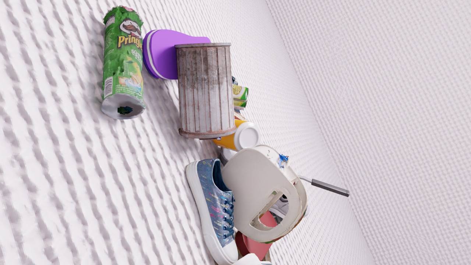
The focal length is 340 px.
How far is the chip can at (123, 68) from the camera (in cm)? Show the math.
Edges: (122, 5), (122, 119)
True size across the line of sight ≈ 20.8 cm
Apparent size = 119 − 5 = 114 px
Distance from the camera = focal length × true size / apparent size = 340 × 20.8 / 114 = 62.0 cm
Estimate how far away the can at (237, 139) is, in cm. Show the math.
Edges: (212, 140), (260, 140)
True size across the line of sight ≈ 12.1 cm
Apparent size = 260 − 212 = 48 px
Distance from the camera = focal length × true size / apparent size = 340 × 12.1 / 48 = 85.7 cm
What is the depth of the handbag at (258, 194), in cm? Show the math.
Edges: (253, 147), (276, 241)
True size across the line of sight ≈ 21.8 cm
Apparent size = √((276 − 253)² + (241 − 147)²) = 97 px
Distance from the camera = focal length × true size / apparent size = 340 × 21.8 / 97 = 76.4 cm
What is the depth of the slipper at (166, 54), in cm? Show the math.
Edges: (142, 42), (210, 42)
True size across the line of sight ≈ 16.1 cm
Apparent size = 210 − 142 = 68 px
Distance from the camera = focal length × true size / apparent size = 340 × 16.1 / 68 = 80.5 cm
